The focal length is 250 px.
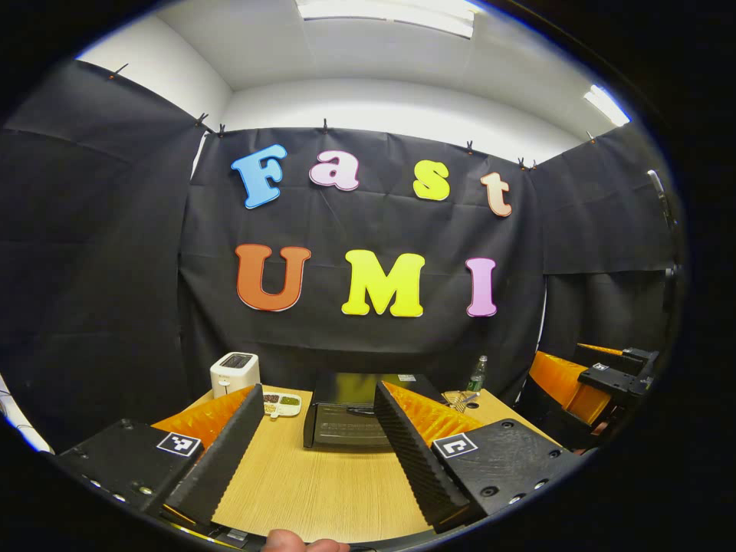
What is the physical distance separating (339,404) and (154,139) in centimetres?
117.2

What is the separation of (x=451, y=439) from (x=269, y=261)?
36.35 inches

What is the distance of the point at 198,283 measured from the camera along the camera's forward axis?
0.767 meters

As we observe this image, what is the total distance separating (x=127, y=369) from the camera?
448mm

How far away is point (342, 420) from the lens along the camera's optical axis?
1.399ft

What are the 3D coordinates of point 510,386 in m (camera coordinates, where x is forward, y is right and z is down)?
(0.934, 0.730, 0.587)

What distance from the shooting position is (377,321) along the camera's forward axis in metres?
0.927

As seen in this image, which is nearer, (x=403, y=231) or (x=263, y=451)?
(x=263, y=451)

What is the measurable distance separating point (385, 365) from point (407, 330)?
0.177m

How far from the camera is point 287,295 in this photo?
2.900ft

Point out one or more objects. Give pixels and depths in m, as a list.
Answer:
- small divided dish (280,403): 0.622 m
- electric oven (349,418): 0.431 m
- bottle (476,375): 0.728 m

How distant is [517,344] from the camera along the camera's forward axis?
3.088 ft

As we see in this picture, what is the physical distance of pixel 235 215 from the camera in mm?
870

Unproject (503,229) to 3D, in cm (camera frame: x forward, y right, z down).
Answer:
(98.0, 62.6, -23.7)

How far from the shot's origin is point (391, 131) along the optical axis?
1024 millimetres

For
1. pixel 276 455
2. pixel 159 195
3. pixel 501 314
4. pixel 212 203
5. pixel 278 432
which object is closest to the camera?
pixel 276 455

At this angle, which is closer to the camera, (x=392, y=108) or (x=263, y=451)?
(x=263, y=451)

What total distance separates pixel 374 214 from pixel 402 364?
69.1cm
